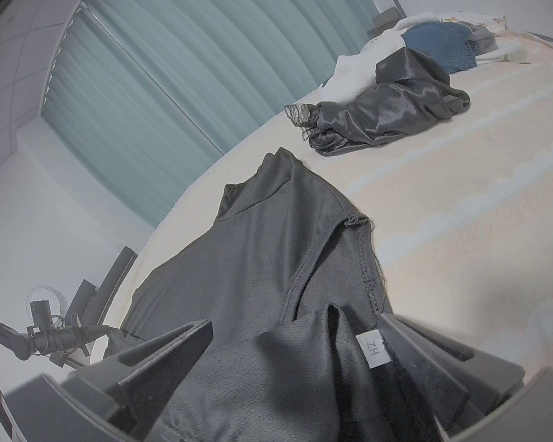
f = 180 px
[request] Not the pixel distance, the real one: how far is point (180, 185) from point (147, 155)? No need to be exact.
[reply] 0.5 metres
[request] Depth reading at point (189, 88)? No need to be exact.
[reply] 1.2 metres
[request] Need depth of point (204, 204) from the camera. No need to be exact.
[reply] 0.5 metres
[request] depth from camera for point (147, 155)
No need to be exact.
[reply] 1.6 metres
